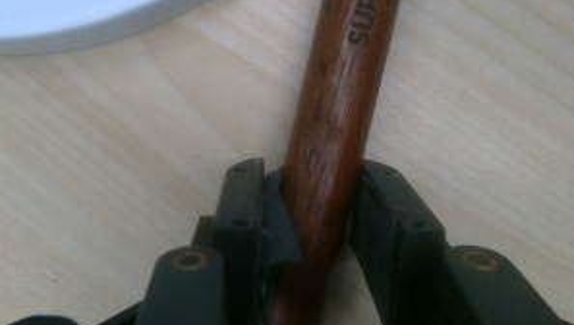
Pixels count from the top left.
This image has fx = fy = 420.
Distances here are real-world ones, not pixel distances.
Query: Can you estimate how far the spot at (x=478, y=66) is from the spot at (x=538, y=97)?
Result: Just about 1.8 centimetres.
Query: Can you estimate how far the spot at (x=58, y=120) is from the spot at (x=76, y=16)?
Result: Just about 2.9 centimetres.
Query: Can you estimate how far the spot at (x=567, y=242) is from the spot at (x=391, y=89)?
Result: Just about 6.3 centimetres.
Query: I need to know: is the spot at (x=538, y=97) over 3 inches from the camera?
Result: Yes
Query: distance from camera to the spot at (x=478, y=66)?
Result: About 11.5 centimetres.
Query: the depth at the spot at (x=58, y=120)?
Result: It's about 11.4 centimetres away.
